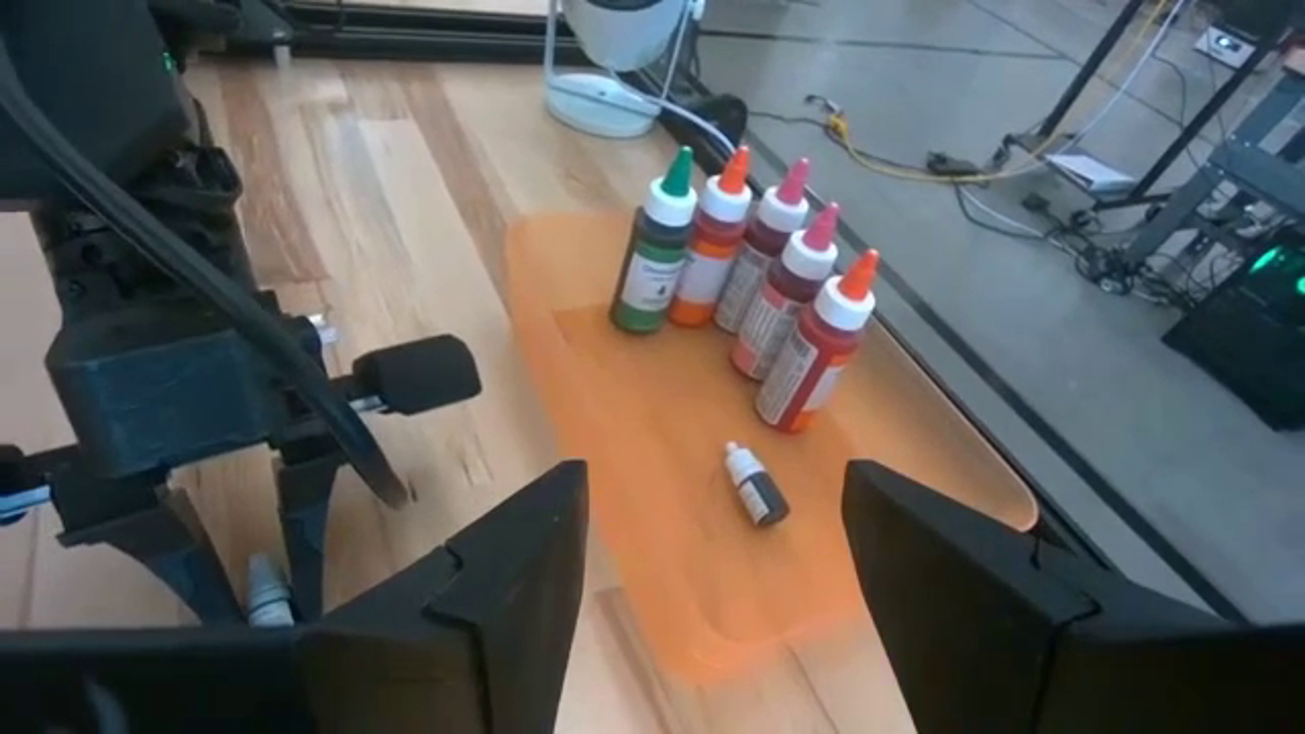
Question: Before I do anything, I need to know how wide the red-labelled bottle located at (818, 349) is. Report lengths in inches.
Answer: roughly 1.3 in

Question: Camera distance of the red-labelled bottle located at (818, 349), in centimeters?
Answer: Approximately 34.4 cm.

